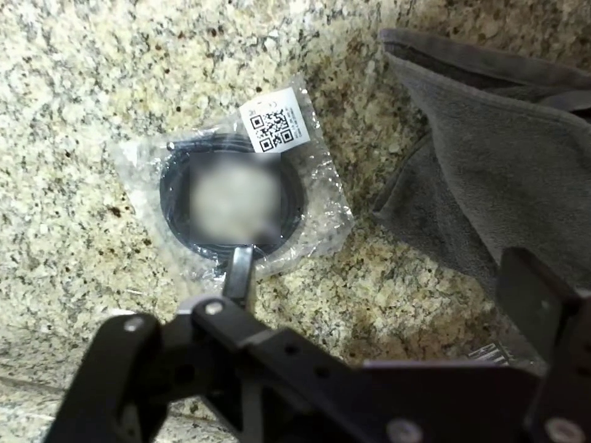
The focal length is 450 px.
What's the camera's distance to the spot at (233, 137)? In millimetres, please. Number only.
390
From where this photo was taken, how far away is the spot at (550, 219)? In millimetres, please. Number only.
383
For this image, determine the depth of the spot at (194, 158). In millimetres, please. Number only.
394
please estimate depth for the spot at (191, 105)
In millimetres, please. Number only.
406
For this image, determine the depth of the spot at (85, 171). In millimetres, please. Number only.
429
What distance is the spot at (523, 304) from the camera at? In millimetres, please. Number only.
144
